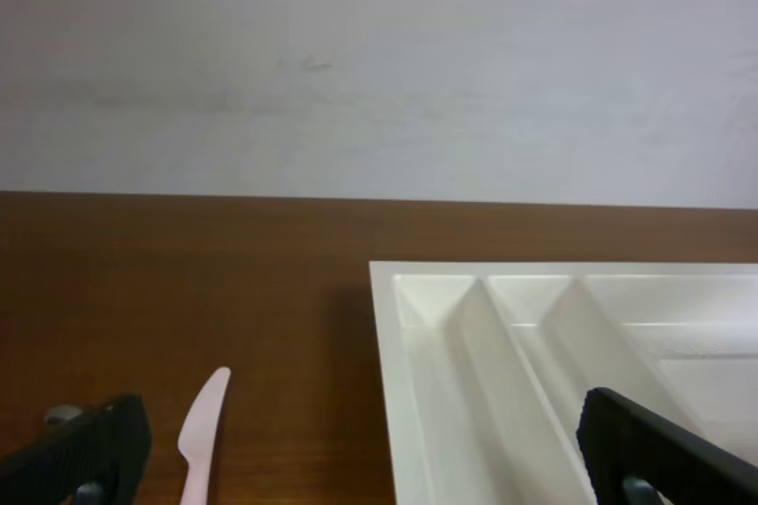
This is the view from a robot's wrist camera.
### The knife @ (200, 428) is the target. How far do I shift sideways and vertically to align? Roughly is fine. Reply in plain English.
Lining up the fingers on the knife @ (200, 428) means moving them 105 millimeters to the left and 151 millimeters down.

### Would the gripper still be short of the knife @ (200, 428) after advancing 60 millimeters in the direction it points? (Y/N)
Y

